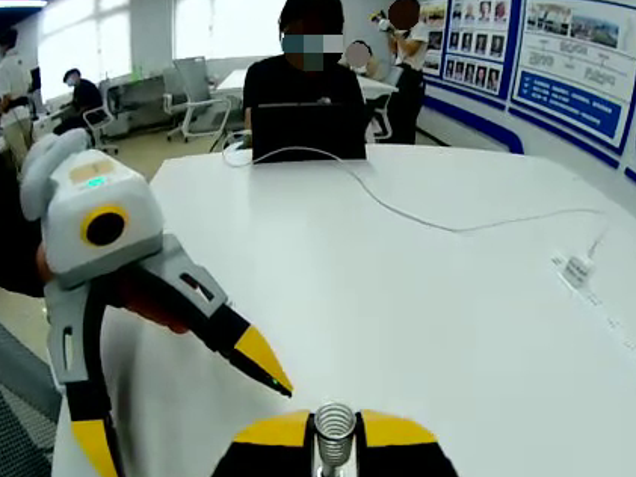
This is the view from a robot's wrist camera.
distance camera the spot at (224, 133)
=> 202.0 cm.
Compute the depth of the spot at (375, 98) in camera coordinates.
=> 205.9 cm.
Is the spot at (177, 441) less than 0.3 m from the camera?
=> Yes.
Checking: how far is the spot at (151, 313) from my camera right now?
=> 19.2 cm.
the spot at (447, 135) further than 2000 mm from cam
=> Yes.
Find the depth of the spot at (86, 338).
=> 13.3 cm.
